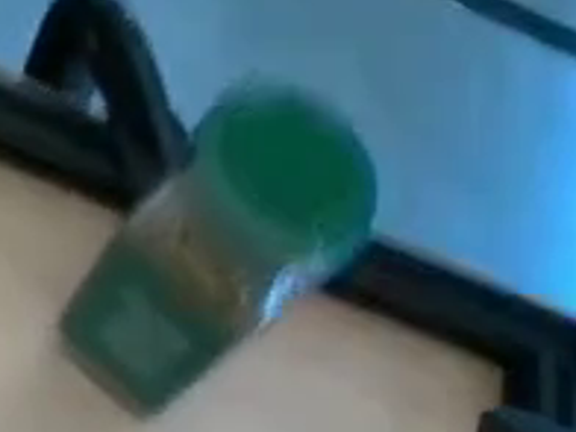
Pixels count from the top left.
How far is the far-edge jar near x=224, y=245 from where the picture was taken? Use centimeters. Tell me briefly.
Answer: 21.4 cm or so.
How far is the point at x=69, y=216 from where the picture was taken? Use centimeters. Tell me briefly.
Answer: 31.4 cm or so.
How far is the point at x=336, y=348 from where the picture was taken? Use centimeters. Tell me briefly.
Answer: 34.1 cm or so.
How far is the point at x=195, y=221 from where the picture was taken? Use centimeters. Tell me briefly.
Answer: 21.6 cm or so.
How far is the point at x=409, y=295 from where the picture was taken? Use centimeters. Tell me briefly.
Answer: 35.0 cm or so.
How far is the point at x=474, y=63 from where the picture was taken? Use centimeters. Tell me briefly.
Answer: 183.3 cm or so.
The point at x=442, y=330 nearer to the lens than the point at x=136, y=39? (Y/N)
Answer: N
